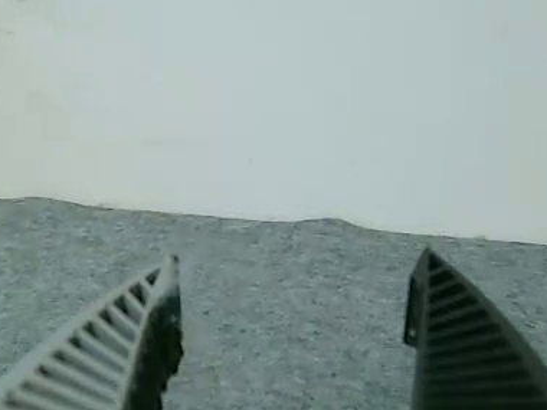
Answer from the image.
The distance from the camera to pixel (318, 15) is 16.4 inches.
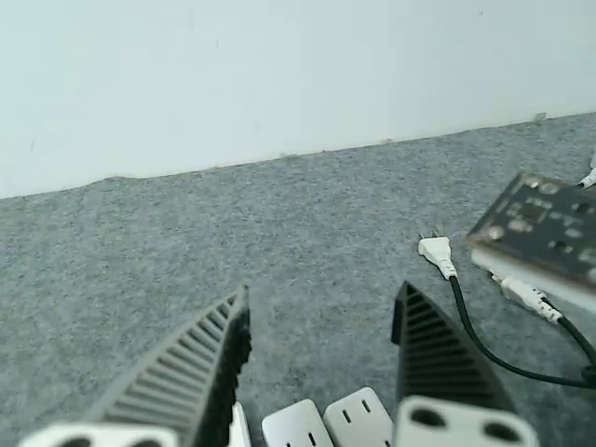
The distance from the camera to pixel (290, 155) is 18.2 inches.
